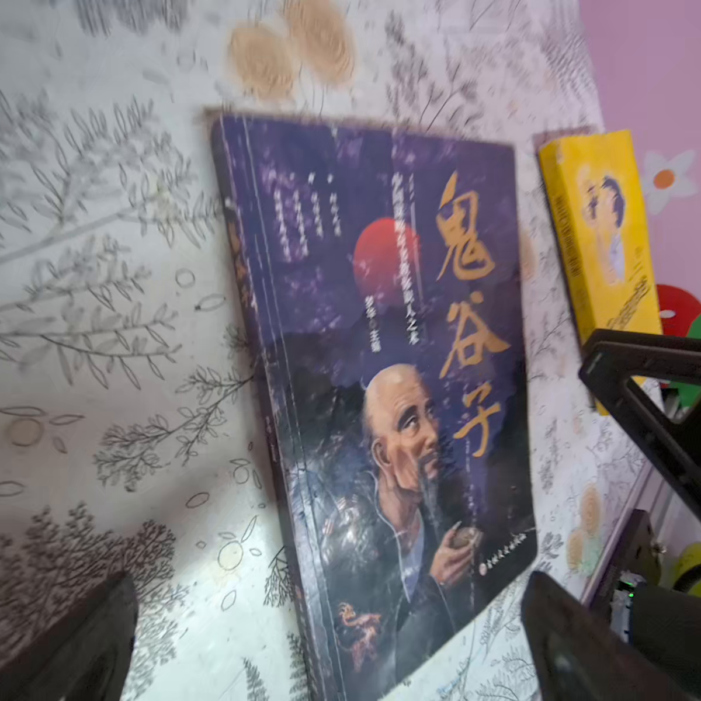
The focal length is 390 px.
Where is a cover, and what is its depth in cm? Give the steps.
Pixel: (373, 229)
Edge pixels: (358, 127), (451, 636)
Apparent size = sqrt((451 - 358)^2 + (636 - 127)^2) = 517 px
Physical size ≈ 21.2 cm
Depth = focal length * physical size / apparent size = 390 * 21.2 / 517 = 16.0 cm
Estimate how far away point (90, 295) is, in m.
0.117
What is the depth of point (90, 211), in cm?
11.9
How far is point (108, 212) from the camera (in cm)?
12.2
